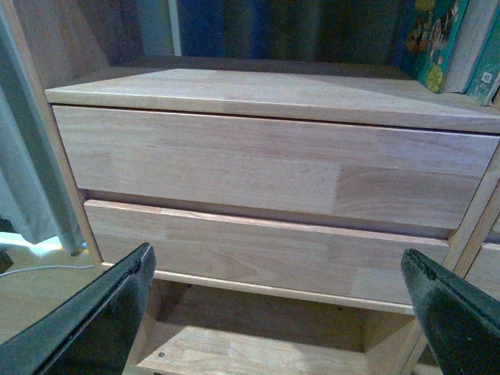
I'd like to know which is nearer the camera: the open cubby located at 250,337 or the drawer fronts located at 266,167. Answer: The drawer fronts.
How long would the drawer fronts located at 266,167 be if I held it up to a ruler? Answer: Maybe 21.2 inches.
